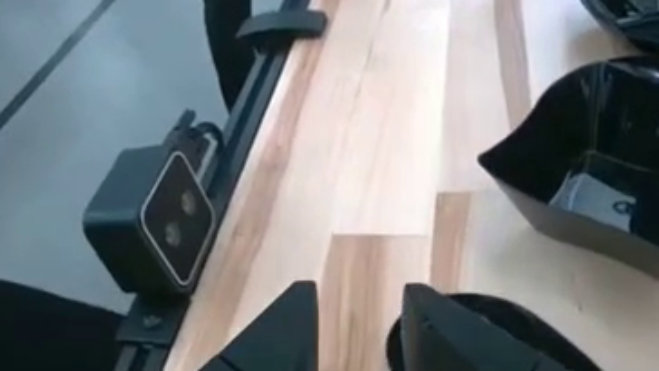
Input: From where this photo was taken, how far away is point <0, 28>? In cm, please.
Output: about 274.0 centimeters
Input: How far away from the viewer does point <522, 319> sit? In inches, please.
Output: about 7.9 inches
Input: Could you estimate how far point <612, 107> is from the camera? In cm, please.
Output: about 25.7 centimeters
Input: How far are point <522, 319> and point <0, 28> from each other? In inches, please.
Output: about 122.5 inches
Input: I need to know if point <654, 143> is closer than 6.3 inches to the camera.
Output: no
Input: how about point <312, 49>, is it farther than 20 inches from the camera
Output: no
